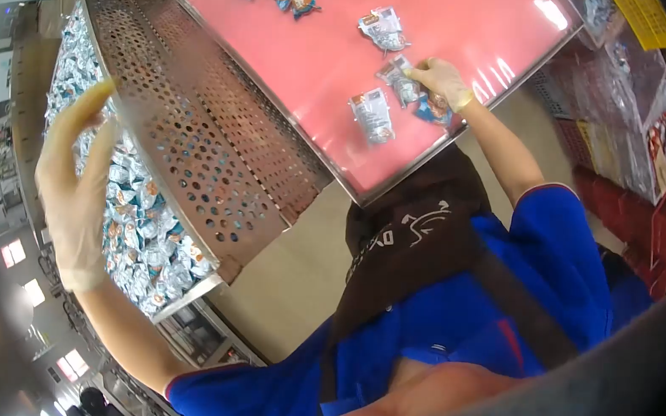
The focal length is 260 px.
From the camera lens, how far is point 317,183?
0.58 metres

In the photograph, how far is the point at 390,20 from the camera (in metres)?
0.45

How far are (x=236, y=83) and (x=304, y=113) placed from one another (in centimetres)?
18.7

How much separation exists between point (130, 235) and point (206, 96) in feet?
0.96

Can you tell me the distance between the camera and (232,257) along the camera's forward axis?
291 millimetres

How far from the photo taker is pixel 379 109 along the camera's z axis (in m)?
0.53

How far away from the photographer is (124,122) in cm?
25.1

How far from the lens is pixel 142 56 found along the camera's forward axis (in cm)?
31.9

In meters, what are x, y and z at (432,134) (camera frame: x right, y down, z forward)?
(0.247, -0.177, 0.591)

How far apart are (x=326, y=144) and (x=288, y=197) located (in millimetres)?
227

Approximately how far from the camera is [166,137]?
298mm

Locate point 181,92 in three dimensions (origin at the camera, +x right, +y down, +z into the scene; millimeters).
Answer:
(-262, -202, 366)

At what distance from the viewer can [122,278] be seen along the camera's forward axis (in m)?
0.47

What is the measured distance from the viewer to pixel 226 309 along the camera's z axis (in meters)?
2.20

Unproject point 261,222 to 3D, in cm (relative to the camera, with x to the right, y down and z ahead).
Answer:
(-10.3, 2.1, 36.6)
